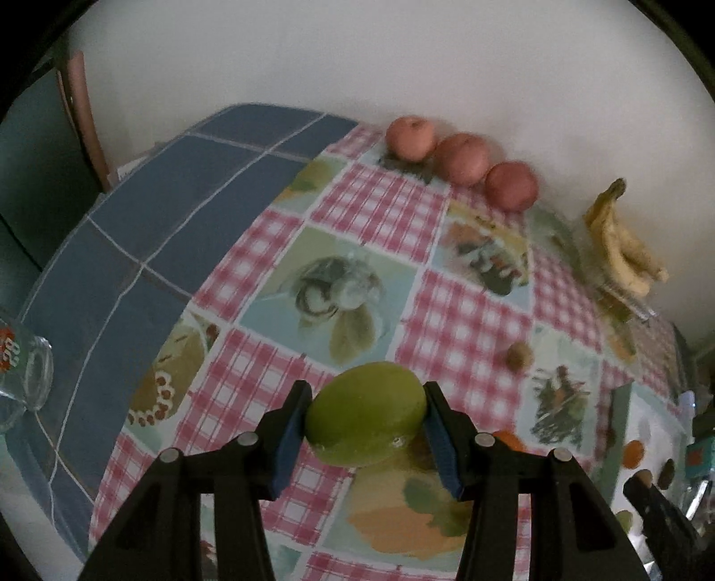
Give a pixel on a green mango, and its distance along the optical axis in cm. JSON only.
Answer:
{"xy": [365, 419], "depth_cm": 9.1}

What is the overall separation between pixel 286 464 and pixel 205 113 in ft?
2.32

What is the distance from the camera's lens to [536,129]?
0.927ft

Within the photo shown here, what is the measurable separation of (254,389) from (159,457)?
0.401 ft

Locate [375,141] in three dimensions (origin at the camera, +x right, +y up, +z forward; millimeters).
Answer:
(20, 260, 356)

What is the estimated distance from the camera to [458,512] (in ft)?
0.52

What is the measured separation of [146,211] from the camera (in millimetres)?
237

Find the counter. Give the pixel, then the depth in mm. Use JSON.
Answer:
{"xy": [416, 309], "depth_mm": 230}

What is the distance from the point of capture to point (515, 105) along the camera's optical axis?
0.27 meters

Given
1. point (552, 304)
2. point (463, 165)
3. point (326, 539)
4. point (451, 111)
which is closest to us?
point (326, 539)

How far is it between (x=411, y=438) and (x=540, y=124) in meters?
0.45

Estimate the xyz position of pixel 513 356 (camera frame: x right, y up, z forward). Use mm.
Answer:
(131, -37, 211)

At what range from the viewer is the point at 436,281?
24.5cm

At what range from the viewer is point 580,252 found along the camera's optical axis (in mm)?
280

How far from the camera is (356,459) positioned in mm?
95

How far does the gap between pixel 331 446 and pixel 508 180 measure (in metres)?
0.36

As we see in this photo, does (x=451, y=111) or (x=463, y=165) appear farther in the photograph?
(x=451, y=111)

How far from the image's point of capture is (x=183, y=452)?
0.483 ft

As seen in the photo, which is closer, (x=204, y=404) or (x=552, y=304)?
(x=204, y=404)
